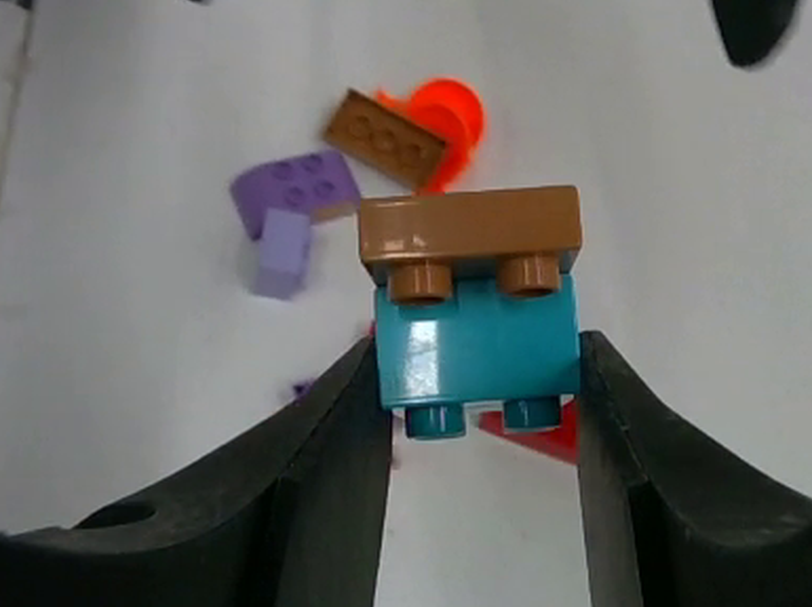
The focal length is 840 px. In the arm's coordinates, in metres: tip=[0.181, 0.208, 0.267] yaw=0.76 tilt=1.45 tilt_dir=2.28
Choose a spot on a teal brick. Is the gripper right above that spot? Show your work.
Teal brick: pixel (477, 336)
Spot straight below the gripper: (487, 355)
Error right in the image ~ -0.008 m
Error up in the image ~ -0.005 m (measured in the arm's xy plane; from this camera angle, the point appears above the landing spot)
Image right, in the arm's axes = (cos(yaw), sin(yaw)) = (cos(0.76), sin(0.76)) = (0.725, 0.689)
Image up, in the arm's axes = (-sin(yaw), cos(yaw)) = (-0.689, 0.725)
Move = error right * image right + error up * image up = -0.008 * (0.725, 0.689) + (-0.005) * (-0.689, 0.725) = (-0.002, -0.009) m
Goal = tip + move = (0.181, 0.208) + (-0.002, -0.009) = (0.179, 0.199) m
Length of the move = sqrt((-0.002)**2 + (-0.009)**2) = 0.009 m
Lined up (within 0.02 m)? 0.009 < 0.02, so yes
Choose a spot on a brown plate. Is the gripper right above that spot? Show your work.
Brown plate: pixel (471, 228)
Spot straight below the gripper: (487, 355)
Error right in the image ~ -0.015 m
Error up in the image ~ 0.003 m
Image right, in the arm's axes = (cos(yaw), sin(yaw)) = (cos(0.76), sin(0.76)) = (0.725, 0.689)
Image up, in the arm's axes = (-sin(yaw), cos(yaw)) = (-0.689, 0.725)
Move = error right * image right + error up * image up = -0.015 * (0.725, 0.689) + 0.003 * (-0.689, 0.725) = (-0.013, -0.008) m
Goal = tip + move = (0.181, 0.208) + (-0.013, -0.008) = (0.168, 0.200) m
Length of the move = sqrt((-0.013)**2 + (-0.008)**2) = 0.015 m
Lined up (within 0.02 m)? 0.015 < 0.02, so yes
